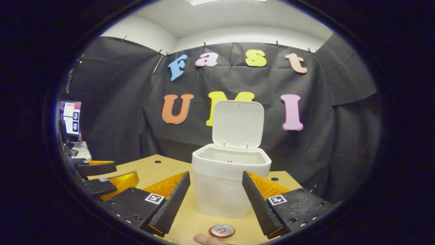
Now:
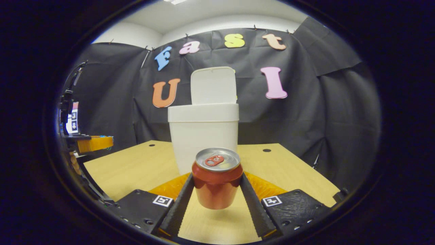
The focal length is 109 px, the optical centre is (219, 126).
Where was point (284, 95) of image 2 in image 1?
[300, 127]
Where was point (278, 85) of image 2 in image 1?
[296, 116]
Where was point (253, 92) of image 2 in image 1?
[270, 121]
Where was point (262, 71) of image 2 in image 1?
[282, 99]
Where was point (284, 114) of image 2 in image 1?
[296, 144]
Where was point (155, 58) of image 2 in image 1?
[169, 65]
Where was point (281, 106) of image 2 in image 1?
[295, 136]
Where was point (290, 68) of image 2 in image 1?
[309, 96]
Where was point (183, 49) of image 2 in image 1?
[199, 61]
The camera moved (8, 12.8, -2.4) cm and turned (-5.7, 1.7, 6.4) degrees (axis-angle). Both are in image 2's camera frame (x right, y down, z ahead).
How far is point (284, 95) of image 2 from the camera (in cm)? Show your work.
Match in image 1: (300, 127)
Lens distortion: too large to triangulate
Estimated depth ~ 65.4 cm
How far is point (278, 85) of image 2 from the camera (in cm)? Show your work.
Match in image 1: (296, 116)
Lens distortion: too large to triangulate
Estimated depth ~ 66.3 cm
